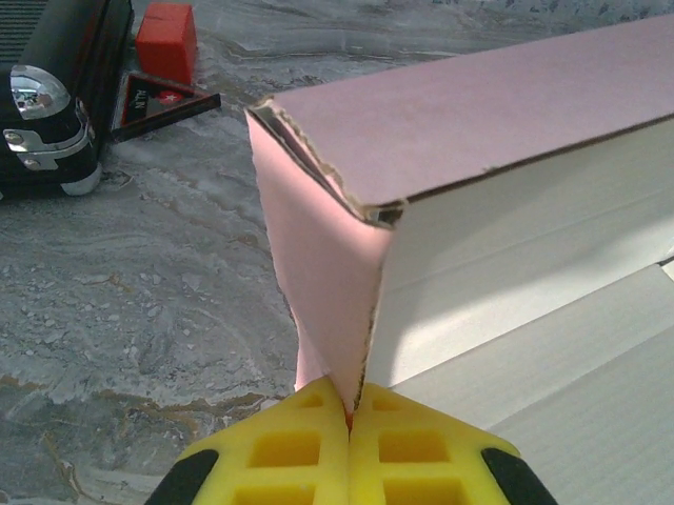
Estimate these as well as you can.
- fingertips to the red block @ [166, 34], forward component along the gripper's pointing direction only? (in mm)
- 231 mm
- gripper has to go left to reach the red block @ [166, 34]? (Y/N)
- Y
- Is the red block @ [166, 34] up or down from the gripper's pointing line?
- up
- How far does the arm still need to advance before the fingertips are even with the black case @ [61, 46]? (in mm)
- 136 mm
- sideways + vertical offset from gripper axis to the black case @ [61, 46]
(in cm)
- 12.9 cm to the left / 7.6 cm up
